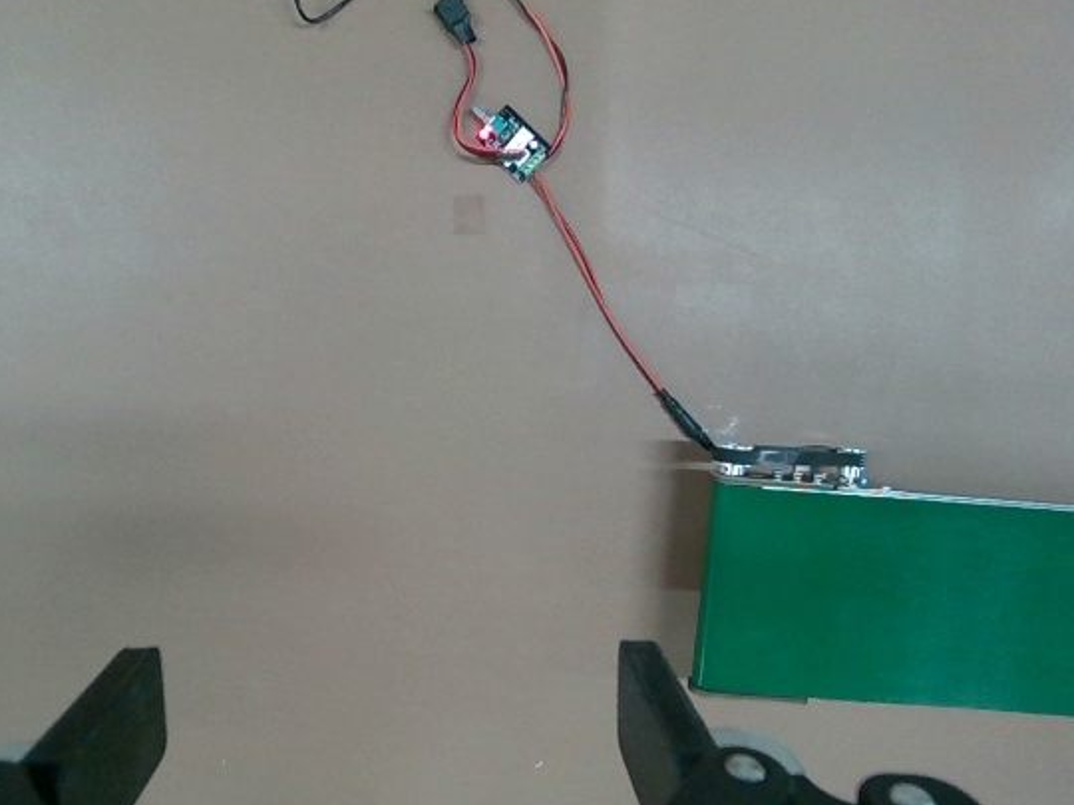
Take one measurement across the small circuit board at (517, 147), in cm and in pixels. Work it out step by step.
Physical size ≈ 5.3 cm
Edge pixels: (488, 118), (538, 168)
Apparent size = √((538 − 488)² + (168 − 118)²) = 71 px
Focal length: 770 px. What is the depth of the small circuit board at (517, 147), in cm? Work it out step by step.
Distance from the camera = focal length × physical size / apparent size = 770 × 5.3 / 71 = 57.5 cm
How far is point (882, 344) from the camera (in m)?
0.60
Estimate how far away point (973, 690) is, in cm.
53.8
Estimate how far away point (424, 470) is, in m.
0.60
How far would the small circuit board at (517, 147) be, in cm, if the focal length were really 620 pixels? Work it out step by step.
Distance from the camera = focal length × physical size / apparent size = 620 × 5.3 / 71 = 46.3 cm
